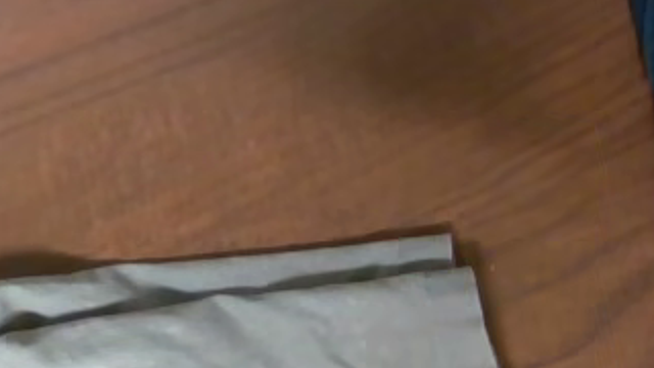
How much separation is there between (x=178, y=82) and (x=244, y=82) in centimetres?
3.2

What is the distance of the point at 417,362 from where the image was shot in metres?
0.258

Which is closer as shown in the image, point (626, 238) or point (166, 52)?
point (626, 238)

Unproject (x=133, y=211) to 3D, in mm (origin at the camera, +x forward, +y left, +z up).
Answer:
(294, 88, -12)

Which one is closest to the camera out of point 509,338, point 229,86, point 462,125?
point 509,338

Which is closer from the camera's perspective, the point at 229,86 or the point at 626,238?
the point at 626,238

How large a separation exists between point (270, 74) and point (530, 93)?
0.104 metres

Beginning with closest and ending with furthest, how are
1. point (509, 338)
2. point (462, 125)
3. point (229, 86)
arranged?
point (509, 338)
point (462, 125)
point (229, 86)

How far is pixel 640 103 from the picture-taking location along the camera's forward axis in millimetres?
268

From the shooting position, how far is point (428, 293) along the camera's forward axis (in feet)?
0.864

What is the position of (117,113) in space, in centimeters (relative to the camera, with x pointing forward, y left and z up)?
(30.6, 10.0, 3.4)

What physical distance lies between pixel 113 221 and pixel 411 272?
13.4cm

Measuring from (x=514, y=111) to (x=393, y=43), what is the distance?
0.181 feet

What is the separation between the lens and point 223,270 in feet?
0.918

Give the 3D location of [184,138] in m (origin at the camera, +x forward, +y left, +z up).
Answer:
(0.297, 0.065, 0.021)

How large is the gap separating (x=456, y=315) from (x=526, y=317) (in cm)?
2.4

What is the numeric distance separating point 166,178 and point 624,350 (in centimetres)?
18.9

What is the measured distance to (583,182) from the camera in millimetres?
264

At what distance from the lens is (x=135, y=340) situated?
0.917 feet

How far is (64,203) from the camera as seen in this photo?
0.301 m

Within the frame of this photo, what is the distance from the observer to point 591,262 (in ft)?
0.846

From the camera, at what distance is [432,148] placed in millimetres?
277

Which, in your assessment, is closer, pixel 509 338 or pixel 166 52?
pixel 509 338
